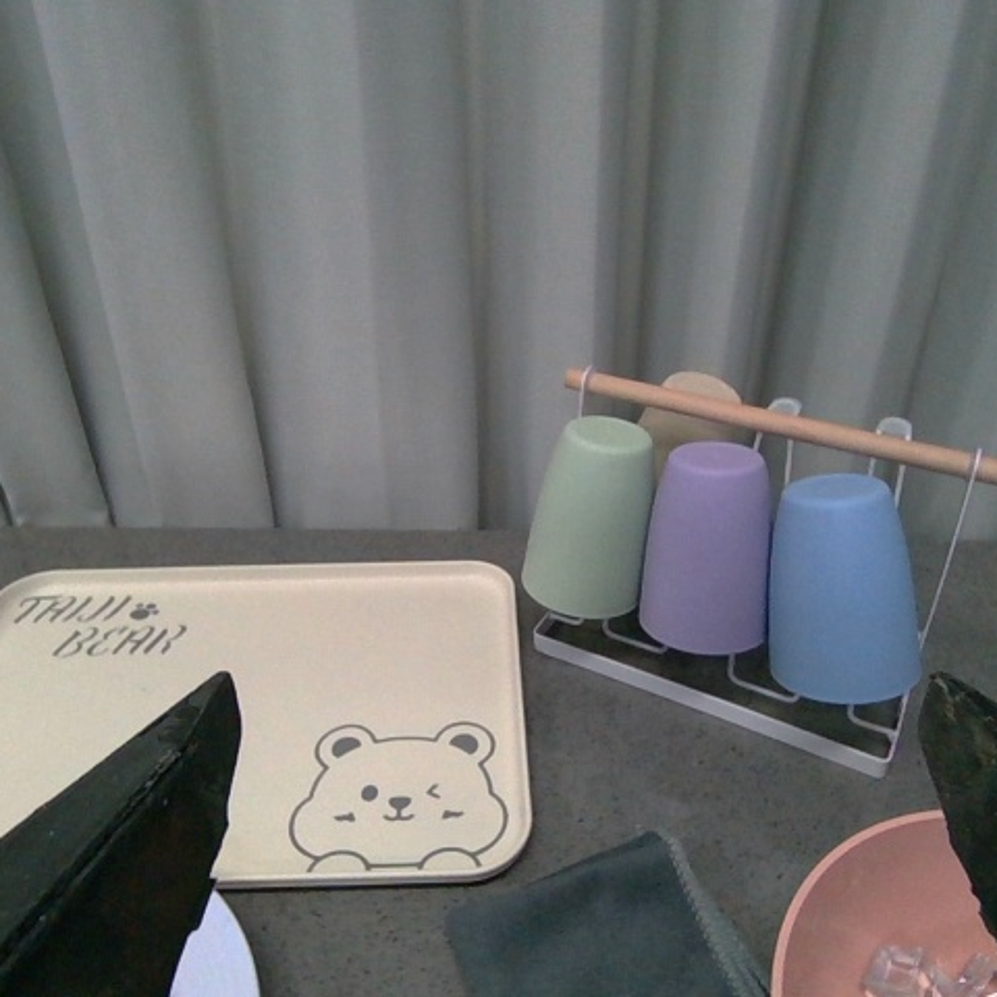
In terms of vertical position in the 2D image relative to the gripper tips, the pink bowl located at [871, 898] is further down.
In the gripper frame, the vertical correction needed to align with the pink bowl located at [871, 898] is 0.224 m down.
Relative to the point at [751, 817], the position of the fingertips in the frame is higher.
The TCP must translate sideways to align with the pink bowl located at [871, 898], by 0.139 m to the right.
